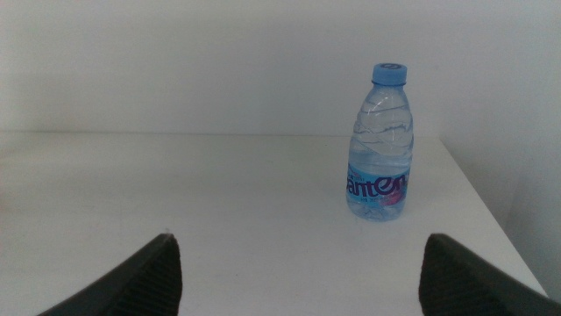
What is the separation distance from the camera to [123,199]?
48.4 centimetres

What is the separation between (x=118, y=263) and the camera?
38.5cm

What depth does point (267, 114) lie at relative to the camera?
0.638 m

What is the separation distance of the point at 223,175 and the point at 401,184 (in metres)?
0.237

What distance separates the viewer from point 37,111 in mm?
660

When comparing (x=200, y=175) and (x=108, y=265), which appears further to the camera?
(x=200, y=175)

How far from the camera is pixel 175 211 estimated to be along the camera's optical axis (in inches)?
18.17

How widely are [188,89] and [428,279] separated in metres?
0.564

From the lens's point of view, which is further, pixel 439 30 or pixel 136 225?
pixel 439 30

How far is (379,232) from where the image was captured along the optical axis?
43.2 cm

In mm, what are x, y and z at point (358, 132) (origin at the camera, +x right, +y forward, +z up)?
(81, 416, 26)

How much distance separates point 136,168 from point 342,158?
29.4cm

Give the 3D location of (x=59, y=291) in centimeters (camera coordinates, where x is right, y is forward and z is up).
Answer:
(-19.6, 35.2, -11.9)

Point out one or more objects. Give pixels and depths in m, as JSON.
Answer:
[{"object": "blue cap", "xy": [390, 75], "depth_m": 0.378}]

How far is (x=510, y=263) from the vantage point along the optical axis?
1.265 ft

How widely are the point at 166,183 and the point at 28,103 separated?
0.323 m

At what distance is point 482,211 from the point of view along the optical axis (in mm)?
466

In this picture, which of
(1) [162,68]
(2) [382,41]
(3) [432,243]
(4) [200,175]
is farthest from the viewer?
(1) [162,68]
